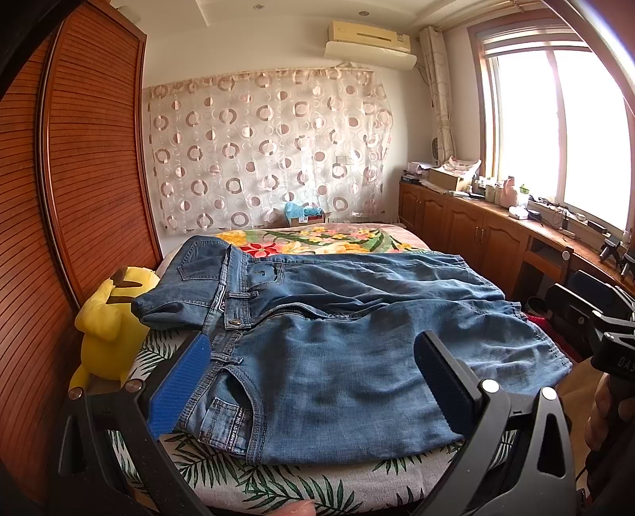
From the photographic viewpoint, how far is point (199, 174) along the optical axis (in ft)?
5.95

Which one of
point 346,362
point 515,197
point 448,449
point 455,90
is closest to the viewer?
point 448,449

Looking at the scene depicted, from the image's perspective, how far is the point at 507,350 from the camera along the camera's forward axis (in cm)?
26.5

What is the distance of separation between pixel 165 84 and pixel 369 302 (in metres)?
2.35

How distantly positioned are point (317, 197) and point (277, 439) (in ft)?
6.72

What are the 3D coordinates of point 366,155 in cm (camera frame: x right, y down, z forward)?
(48.5, -98.2, 197.3)

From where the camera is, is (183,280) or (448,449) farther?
(183,280)

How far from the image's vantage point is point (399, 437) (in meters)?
0.19

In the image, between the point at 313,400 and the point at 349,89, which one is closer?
the point at 313,400

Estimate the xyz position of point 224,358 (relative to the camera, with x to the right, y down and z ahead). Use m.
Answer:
(-0.108, 0.114, 0.281)

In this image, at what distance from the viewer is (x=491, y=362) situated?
0.832ft

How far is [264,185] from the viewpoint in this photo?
1.97 metres

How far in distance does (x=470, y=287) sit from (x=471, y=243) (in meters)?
1.25

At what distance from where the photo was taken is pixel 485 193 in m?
1.43

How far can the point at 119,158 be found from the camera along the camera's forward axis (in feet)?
2.47

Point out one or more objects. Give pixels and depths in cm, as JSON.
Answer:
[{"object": "jeans", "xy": [349, 337], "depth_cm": 30.7}, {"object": "yellow plush toy", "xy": [107, 318], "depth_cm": 41.2}]

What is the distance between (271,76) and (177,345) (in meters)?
2.12

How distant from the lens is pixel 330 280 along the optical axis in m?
0.44
